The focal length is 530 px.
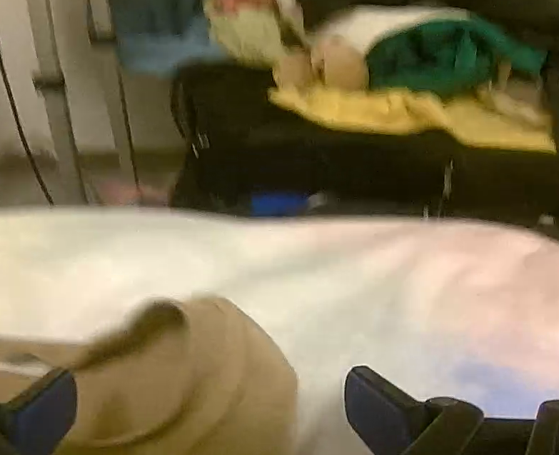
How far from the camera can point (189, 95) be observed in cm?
79.1

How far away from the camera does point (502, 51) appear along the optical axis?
27.98 inches

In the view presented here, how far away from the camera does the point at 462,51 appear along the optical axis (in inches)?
27.72

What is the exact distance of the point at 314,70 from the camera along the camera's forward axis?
0.786 meters

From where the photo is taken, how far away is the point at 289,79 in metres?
0.792

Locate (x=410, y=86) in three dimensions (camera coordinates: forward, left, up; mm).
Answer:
(735, -191, 203)

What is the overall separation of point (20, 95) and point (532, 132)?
1.182m

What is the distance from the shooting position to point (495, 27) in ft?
2.338

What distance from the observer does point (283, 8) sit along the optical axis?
796 mm

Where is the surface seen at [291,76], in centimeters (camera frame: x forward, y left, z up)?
(79.3, -2.2, 23.0)

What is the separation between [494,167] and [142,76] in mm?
602

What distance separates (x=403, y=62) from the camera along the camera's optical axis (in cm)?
72.9

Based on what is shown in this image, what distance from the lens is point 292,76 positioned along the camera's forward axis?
793 millimetres

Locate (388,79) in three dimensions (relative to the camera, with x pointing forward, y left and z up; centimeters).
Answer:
(73.5, -15.9, 21.2)
